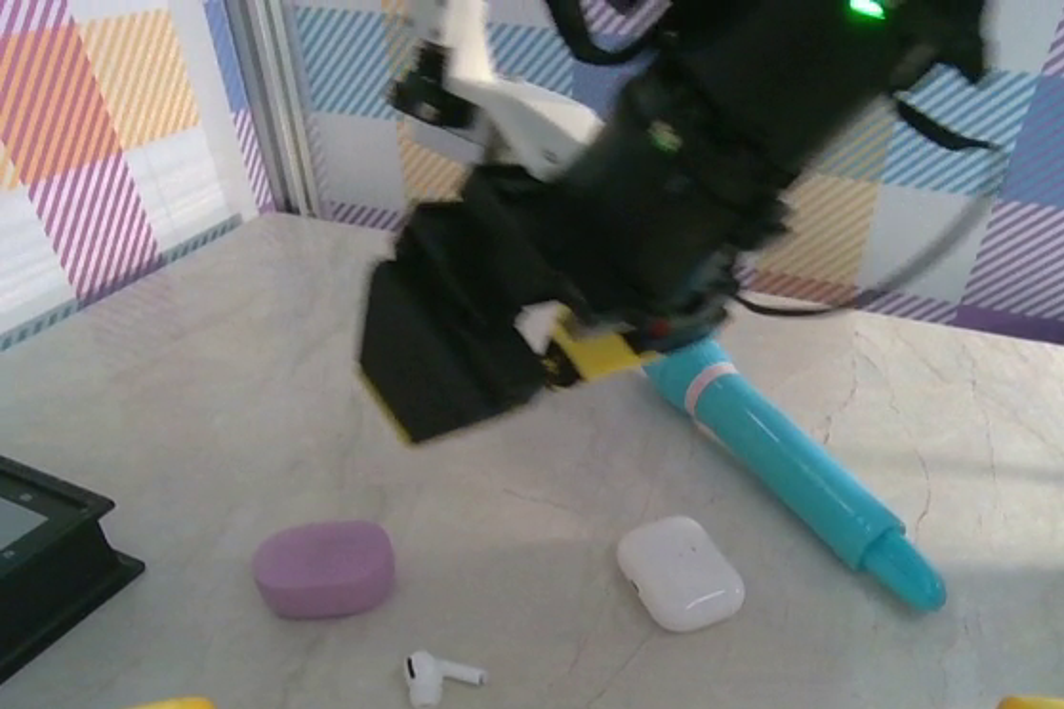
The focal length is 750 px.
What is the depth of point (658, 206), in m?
0.209
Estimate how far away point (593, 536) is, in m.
0.375
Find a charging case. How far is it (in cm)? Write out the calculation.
Pixel: (689, 586)
Edges: (640, 599), (717, 550)
Span in pixels = √((717 − 640)² + (599 − 550)²) = 91 px
Physical span ≈ 4.2 cm
Distance = focal length × physical span / span in pixels = 750 × 4.2 / 91 = 34.6 cm
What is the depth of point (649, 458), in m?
0.426
